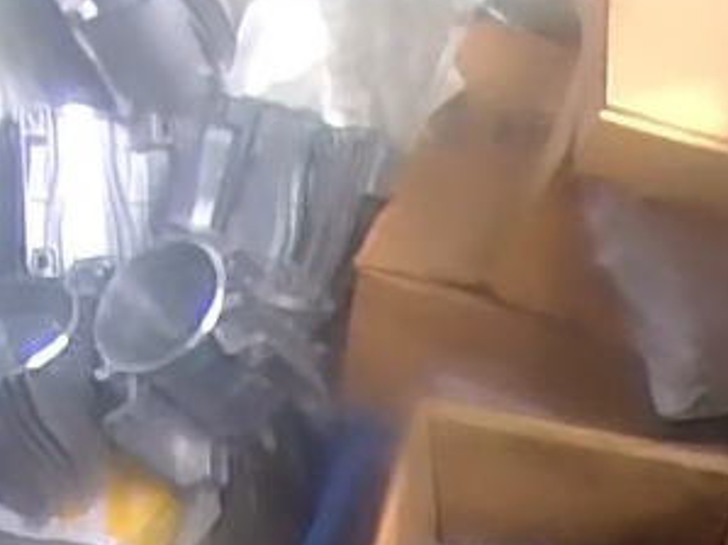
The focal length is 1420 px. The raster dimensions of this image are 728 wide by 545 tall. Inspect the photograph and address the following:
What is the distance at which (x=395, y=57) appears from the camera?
94.2cm

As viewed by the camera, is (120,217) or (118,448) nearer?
(118,448)

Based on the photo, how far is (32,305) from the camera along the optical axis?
2.870 feet

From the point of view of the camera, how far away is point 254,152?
917 mm

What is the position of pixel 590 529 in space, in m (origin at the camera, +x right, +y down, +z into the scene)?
(0.132, 0.150, 0.832)

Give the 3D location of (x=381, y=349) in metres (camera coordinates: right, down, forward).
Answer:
(0.012, 0.053, 0.983)

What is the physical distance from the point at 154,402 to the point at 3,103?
21.8 centimetres

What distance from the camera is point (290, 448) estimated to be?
951 millimetres

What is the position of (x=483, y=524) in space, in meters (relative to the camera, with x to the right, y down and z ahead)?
(0.070, 0.148, 0.842)

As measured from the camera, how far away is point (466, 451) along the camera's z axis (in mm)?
787

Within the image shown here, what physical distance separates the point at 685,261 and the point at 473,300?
15.8 cm

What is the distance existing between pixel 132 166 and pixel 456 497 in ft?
1.028

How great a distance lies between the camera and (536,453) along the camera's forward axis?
2.533 ft

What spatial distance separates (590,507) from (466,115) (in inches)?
14.35

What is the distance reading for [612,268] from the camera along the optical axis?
82.0cm

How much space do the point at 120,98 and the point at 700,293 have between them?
39.1 cm

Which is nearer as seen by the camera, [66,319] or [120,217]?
[66,319]

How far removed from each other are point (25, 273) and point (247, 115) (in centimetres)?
16.9

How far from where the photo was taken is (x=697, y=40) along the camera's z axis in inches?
37.40

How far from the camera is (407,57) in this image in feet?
3.067
